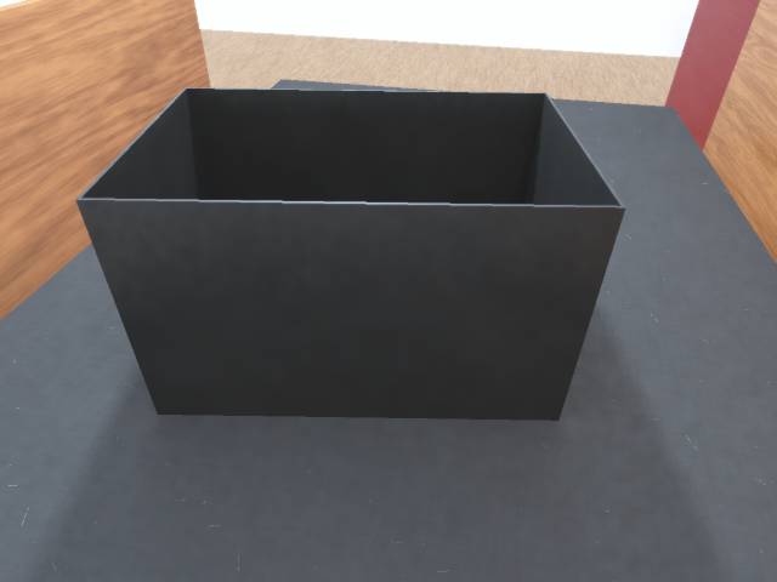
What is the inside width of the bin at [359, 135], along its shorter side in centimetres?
20.2 cm.

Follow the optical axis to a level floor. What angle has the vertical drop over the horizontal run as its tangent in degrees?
38 deg.

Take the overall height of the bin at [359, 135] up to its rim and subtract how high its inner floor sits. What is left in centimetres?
18.8 cm.

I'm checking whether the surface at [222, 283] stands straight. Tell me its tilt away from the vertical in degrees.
0 deg.

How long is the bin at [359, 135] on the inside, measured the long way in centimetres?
31.4 cm.

